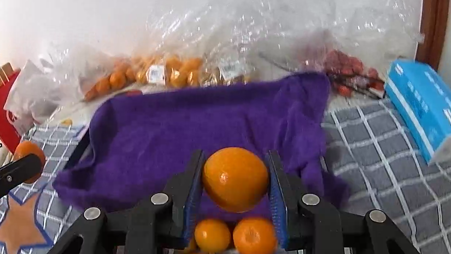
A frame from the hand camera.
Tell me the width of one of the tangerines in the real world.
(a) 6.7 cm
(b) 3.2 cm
b
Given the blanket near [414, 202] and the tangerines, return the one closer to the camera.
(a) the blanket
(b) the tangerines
b
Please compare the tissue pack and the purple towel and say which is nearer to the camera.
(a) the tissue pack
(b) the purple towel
a
